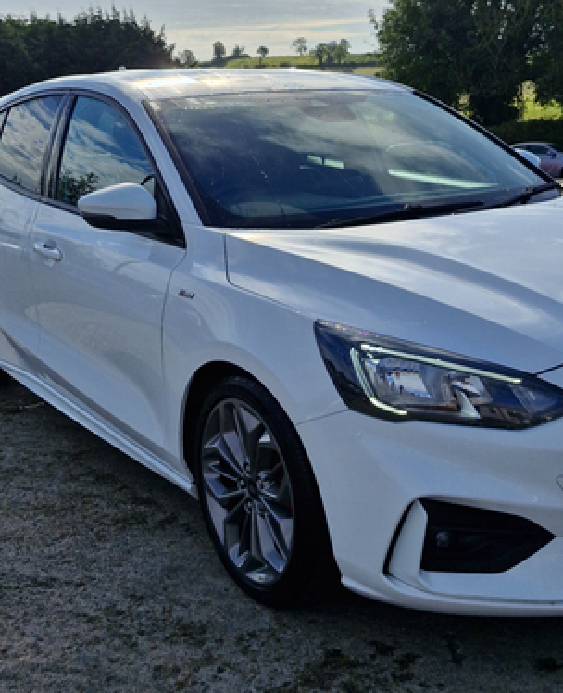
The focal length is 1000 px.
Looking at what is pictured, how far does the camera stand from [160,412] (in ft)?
11.0

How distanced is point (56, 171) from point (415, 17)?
50.6m

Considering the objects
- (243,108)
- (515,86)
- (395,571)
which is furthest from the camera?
(515,86)

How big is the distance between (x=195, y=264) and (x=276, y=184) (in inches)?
19.0

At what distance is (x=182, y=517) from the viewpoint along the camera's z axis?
371 centimetres

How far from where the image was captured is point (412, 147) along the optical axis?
3880mm

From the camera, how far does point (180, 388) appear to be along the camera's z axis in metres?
3.18

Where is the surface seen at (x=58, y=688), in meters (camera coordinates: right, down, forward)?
(-0.58, 0.89, 2.74)

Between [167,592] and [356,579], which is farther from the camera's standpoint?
[167,592]

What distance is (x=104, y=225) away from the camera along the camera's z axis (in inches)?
134

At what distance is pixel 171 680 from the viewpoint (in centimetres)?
272

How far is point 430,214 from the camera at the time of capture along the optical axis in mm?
3355

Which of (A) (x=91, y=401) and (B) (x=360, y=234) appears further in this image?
(A) (x=91, y=401)

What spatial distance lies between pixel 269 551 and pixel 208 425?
1.38 ft

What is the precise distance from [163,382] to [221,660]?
0.90m

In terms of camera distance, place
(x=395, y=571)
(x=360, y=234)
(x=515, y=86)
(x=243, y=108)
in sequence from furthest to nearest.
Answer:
(x=515, y=86) → (x=243, y=108) → (x=360, y=234) → (x=395, y=571)

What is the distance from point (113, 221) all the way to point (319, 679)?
160 cm

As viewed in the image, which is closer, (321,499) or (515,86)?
(321,499)

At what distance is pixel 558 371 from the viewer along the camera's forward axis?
235cm

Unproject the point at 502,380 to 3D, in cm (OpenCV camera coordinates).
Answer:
(53, 8, 236)

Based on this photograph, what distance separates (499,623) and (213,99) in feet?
7.06

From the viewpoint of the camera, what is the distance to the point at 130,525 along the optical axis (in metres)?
3.66

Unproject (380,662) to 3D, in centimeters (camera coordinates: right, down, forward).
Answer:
(27, 84, 272)
